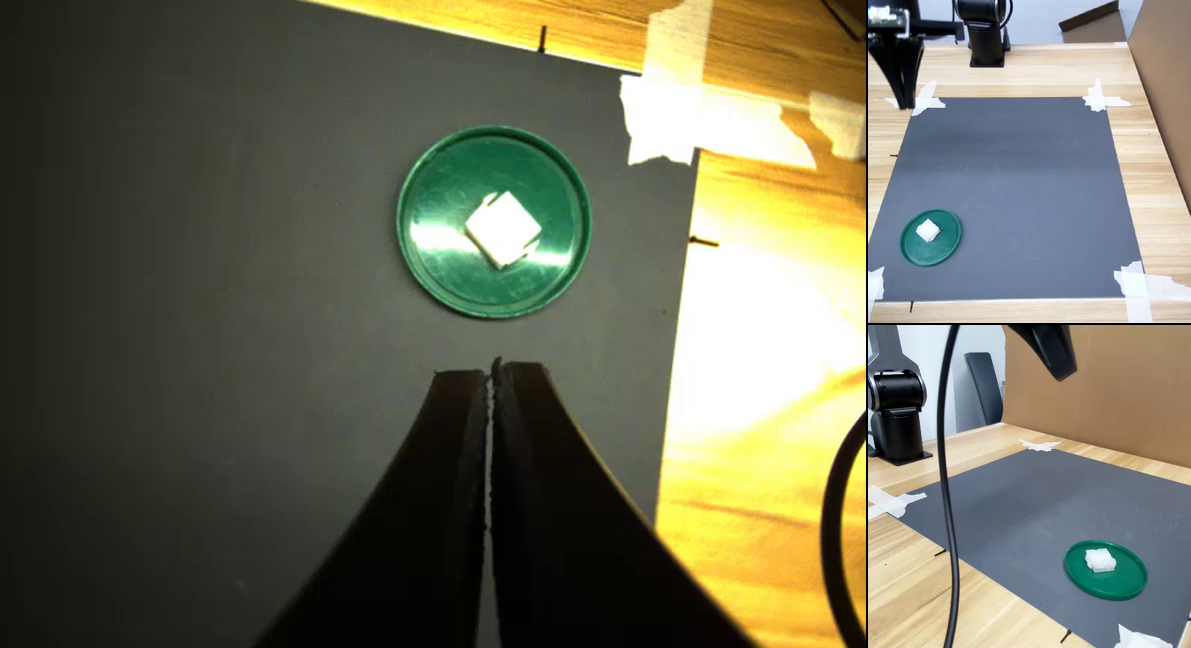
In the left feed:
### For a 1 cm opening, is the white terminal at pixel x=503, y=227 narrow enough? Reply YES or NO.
NO

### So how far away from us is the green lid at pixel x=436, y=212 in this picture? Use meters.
Depth: 0.317 m.

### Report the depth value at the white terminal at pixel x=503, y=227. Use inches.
The white terminal at pixel x=503, y=227 sits about 12.3 in away.

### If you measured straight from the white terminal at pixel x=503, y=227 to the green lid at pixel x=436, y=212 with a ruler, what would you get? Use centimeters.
My estimate is 2.4 cm.

